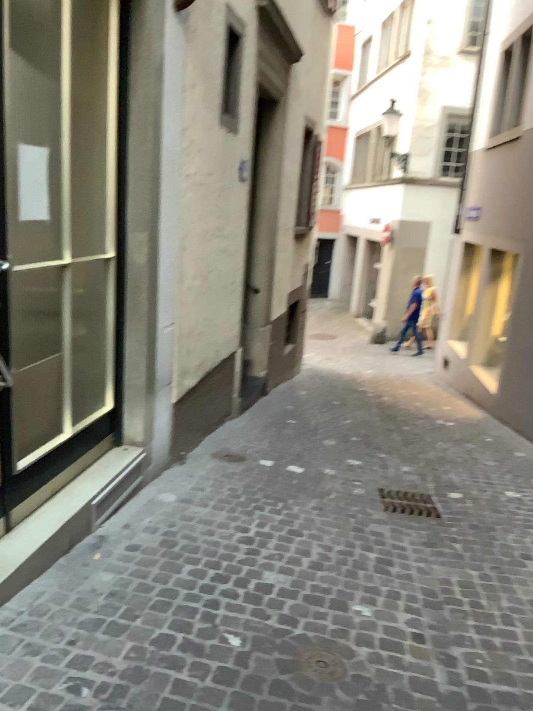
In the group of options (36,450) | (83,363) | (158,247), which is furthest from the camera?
(158,247)

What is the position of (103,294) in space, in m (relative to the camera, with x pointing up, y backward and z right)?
(0.28, -3.09, -0.85)

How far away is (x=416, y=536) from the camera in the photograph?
335 centimetres

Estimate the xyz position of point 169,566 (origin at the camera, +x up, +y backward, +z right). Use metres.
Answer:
(-0.96, -2.62, -0.42)

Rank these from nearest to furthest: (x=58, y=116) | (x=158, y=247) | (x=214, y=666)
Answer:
(x=214, y=666), (x=58, y=116), (x=158, y=247)

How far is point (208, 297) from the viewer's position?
158 inches

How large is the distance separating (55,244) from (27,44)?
0.80 m

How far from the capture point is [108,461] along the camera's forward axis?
3.12 metres

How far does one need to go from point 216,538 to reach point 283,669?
0.94m

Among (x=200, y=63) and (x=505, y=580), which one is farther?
(x=200, y=63)

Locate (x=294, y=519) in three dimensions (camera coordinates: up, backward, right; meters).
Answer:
(-0.96, -3.33, 0.16)

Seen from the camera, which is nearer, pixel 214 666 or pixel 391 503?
pixel 214 666

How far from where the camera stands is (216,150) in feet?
12.3

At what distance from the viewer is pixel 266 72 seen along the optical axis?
16.1 ft

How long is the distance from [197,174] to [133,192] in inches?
20.8

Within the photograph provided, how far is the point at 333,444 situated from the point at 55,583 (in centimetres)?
291

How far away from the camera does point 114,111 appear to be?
9.27 feet

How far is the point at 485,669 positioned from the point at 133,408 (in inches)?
84.8

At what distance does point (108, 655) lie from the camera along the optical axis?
2002 mm

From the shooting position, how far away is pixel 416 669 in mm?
2193

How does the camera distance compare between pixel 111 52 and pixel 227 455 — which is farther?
pixel 227 455

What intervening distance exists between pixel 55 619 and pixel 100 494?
763 millimetres

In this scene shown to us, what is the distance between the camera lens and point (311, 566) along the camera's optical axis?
2.81 m
